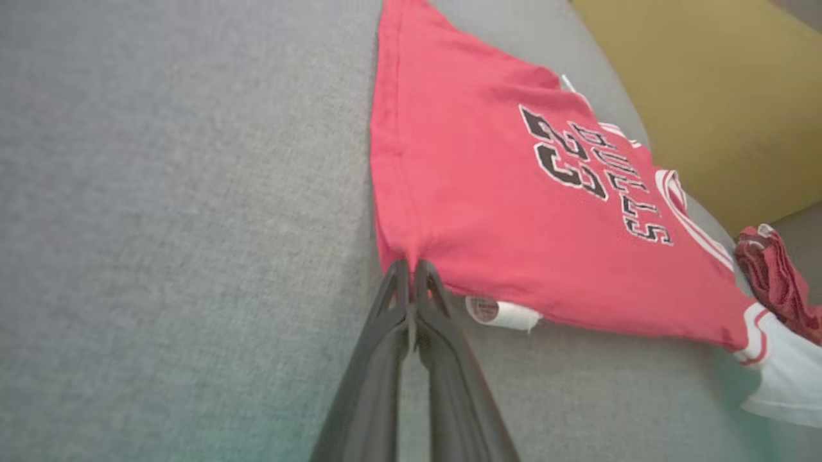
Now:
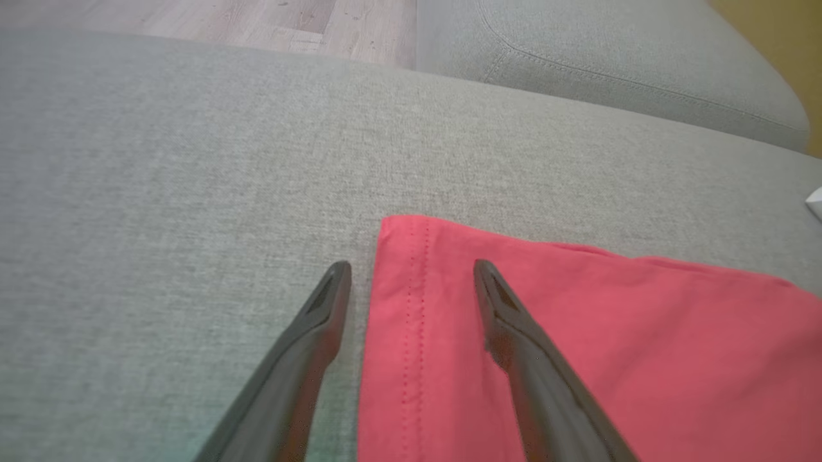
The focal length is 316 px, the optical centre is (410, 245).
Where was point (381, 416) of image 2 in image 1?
[388, 72]
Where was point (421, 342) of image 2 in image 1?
[406, 64]
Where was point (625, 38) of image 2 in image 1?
[541, 53]
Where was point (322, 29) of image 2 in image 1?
out of view
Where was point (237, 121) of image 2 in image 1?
out of view
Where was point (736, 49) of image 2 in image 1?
[612, 90]
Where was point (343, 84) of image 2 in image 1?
out of view
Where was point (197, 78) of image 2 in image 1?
out of view
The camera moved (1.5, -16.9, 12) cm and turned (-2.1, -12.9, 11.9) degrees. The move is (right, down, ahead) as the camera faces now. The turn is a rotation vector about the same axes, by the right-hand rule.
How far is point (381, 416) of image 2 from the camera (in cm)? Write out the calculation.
Same point in image 1: (388, 72)
Lens distortion: small
With the camera's turn undone = (388, 72) rotated by (2.1, 12.9, -11.9) degrees = (422, 58)
Shift in y = 58 − 416 = -358 px
Pixels from centre = 58 − 245 = -187 px
Depth = (focal length × move down − pixels from centre × move ahead) / shift = (316 × (-16.9) − (-187) × 12) / (-358) = (-5340.4 − (-2244)) / (-358) = -3096.4 / (-358) = 8.6 cm
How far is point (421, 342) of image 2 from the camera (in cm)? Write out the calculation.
Same point in image 1: (406, 64)
Lens distortion: small
With the camera's turn undone = (406, 64) rotated by (2.1, 12.9, -11.9) degrees = (438, 44)
Shift in y = 44 − 342 = -298 px
Pixels from centre = 44 − 245 = -201 px
Depth = (focal length × move down − pixels from centre × move ahead) / shift = (316 × (-16.9) − (-201) × 12) / (-298) = (-5340.4 − (-2412)) / (-298) = -2928.4 / (-298) = 9.8 cm
